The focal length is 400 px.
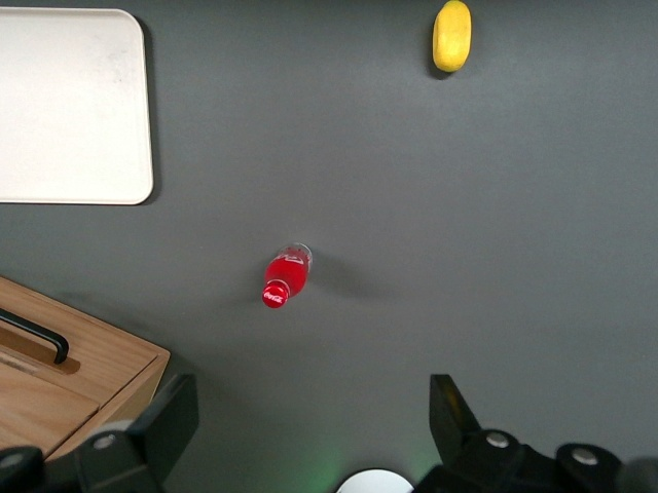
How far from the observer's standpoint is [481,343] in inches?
25.34

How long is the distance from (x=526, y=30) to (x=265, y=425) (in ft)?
2.416

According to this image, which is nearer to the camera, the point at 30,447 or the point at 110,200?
the point at 30,447

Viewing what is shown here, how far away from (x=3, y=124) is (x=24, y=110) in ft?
0.129

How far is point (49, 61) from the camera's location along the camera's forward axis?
0.566 meters

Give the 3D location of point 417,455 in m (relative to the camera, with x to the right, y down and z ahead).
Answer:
(0.146, 0.362, 0.682)

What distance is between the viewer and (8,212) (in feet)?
2.000

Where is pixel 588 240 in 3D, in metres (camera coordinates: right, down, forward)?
(0.396, -0.010, 0.611)

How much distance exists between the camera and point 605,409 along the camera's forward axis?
66.5 cm

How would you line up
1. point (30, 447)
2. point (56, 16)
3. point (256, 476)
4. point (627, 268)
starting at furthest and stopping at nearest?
point (256, 476), point (627, 268), point (56, 16), point (30, 447)

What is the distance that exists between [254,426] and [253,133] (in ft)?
1.595

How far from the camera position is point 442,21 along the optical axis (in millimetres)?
518

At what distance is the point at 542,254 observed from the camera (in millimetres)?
615

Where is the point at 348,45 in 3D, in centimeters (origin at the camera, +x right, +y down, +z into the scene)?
(2.0, -28.7, 56.1)

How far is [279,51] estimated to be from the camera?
0.563 meters

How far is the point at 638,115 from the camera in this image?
576 mm

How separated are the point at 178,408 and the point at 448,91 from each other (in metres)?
0.568

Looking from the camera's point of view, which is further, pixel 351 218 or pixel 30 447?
pixel 351 218

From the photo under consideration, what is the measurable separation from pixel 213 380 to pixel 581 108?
713 mm

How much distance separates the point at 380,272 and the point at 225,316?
259mm

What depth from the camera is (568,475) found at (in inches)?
3.39

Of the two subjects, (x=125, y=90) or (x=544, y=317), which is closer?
(x=125, y=90)

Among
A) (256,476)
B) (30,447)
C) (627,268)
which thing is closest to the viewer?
(30,447)
